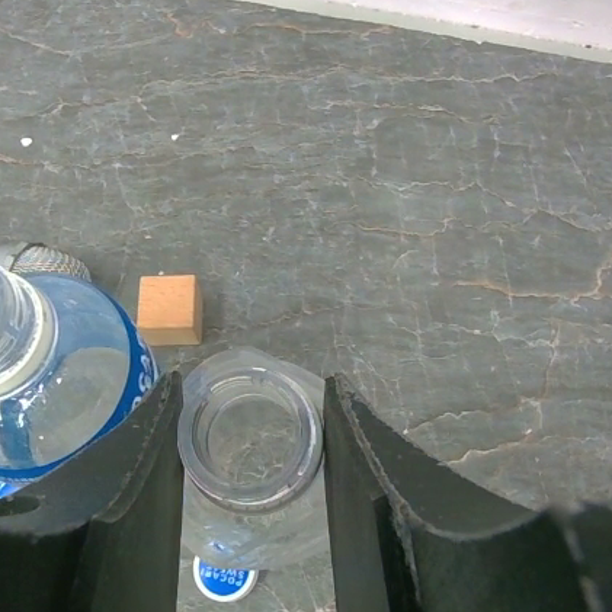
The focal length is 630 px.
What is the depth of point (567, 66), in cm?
41.1
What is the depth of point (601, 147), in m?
0.386
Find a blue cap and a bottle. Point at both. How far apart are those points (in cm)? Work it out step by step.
Blue cap: at (227, 585), depth ≈ 29.1 cm
Bottle: at (25, 345), depth ≈ 14.7 cm
Offset in the image plane ≈ 12.4 cm
Depth offset = 29.1 − 14.7 = 14.4 cm
Distance = √(offset in the image plane² + depth offset²) = √(12.4² + 14.4²) = 19.0 cm
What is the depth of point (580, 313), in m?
0.347
